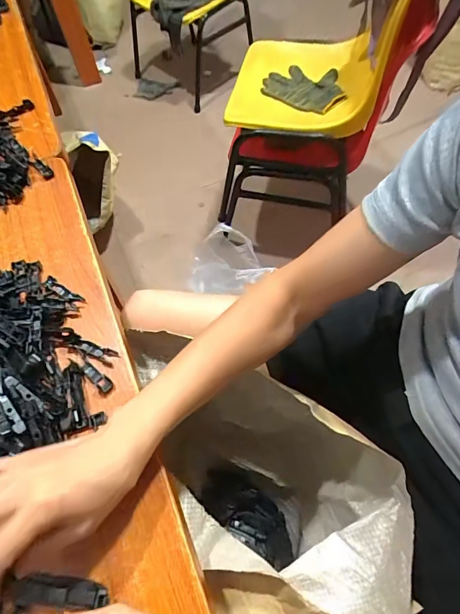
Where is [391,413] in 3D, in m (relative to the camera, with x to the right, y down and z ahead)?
(0.181, 0.119, 0.434)

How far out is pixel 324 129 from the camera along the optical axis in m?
0.86

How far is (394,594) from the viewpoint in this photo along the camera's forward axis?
335 mm

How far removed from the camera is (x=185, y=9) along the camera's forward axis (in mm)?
1482

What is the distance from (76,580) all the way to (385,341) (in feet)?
1.24

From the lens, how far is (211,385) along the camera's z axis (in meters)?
0.33

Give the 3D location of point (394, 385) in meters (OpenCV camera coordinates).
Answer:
(0.190, 0.090, 0.445)

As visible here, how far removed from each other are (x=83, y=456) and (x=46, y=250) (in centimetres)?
27.2

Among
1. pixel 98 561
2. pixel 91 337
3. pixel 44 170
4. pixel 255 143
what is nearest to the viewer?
pixel 98 561

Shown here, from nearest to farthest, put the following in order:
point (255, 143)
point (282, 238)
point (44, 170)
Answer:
point (44, 170), point (255, 143), point (282, 238)

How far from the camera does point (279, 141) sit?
2.953ft

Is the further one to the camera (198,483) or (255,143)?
(255,143)

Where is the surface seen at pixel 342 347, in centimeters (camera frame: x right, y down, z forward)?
(13.5, 4.9, 46.4)

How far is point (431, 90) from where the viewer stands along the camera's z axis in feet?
5.66

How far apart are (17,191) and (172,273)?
780 millimetres

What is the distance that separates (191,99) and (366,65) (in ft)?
2.89

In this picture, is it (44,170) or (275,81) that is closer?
(44,170)

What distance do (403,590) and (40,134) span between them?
691 millimetres

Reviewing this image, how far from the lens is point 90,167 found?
3.417 ft

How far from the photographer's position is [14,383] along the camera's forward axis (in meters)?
0.34

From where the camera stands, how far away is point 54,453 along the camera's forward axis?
27.8cm

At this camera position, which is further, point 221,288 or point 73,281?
point 221,288

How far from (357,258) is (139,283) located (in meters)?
0.97
